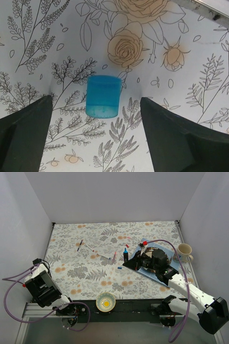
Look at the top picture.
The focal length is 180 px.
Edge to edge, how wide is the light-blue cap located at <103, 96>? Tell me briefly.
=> Maybe 2.6 cm.
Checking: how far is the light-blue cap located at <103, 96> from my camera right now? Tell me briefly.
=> 13.9 cm.
